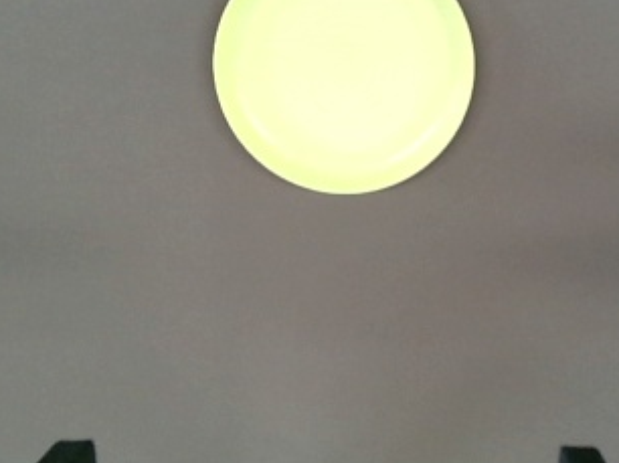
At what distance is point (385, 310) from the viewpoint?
0.63 metres

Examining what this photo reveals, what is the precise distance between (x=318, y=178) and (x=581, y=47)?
0.21 m

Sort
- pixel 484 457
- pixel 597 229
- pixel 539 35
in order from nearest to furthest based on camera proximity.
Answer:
1. pixel 539 35
2. pixel 597 229
3. pixel 484 457

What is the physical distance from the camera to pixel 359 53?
555 mm

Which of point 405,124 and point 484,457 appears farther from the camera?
point 484,457

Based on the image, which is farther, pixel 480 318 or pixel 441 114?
pixel 480 318

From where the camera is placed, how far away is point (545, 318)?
2.043ft

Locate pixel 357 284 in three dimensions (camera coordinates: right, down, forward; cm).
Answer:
(3.9, 4.1, 62.5)

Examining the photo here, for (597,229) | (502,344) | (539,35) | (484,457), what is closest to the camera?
(539,35)

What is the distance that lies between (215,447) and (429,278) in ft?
0.79

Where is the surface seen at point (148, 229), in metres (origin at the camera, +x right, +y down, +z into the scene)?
(-0.123, -0.002, 0.623)

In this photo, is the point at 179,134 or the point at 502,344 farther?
the point at 502,344

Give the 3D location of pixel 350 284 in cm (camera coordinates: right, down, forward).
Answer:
(3.4, 4.1, 62.6)

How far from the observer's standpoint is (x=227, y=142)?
0.59 metres

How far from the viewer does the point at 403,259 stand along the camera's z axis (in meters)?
0.61

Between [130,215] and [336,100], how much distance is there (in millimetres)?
185

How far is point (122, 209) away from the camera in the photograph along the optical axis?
61.9cm

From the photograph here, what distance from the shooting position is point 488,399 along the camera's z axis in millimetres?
655

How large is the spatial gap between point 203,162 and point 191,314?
0.13m

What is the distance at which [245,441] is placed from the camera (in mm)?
688

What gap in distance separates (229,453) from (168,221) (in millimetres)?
216

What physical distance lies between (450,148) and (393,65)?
0.08 metres

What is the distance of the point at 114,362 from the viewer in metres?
0.67
